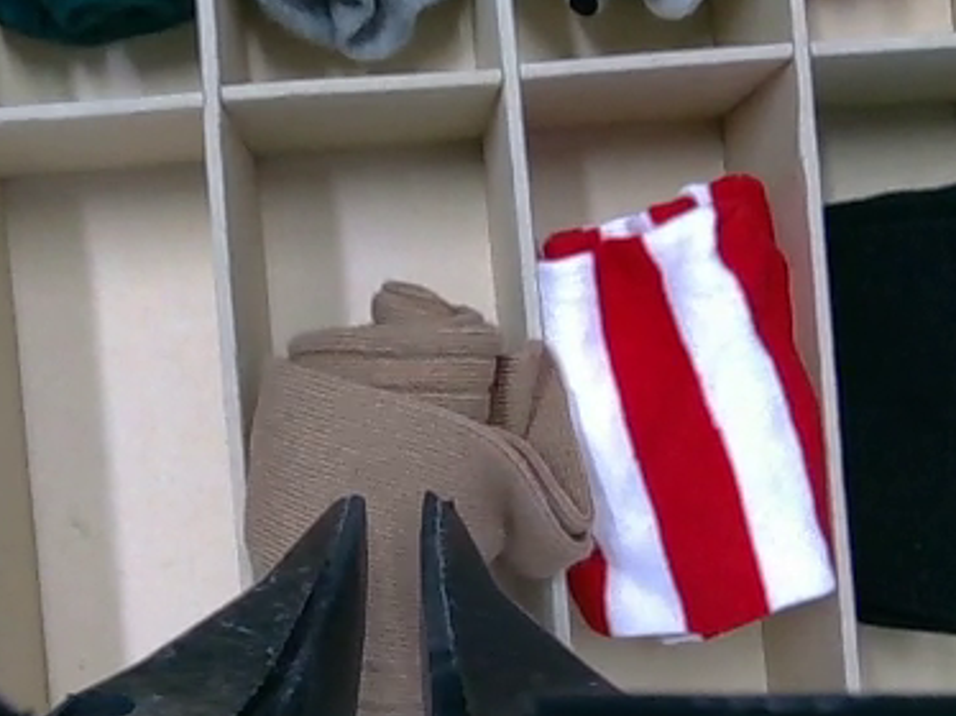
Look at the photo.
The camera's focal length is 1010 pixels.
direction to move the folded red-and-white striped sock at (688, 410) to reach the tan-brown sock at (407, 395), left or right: left
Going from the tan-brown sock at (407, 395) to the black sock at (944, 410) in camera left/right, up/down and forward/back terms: 105mm to the right, 3mm down and 13mm forward.
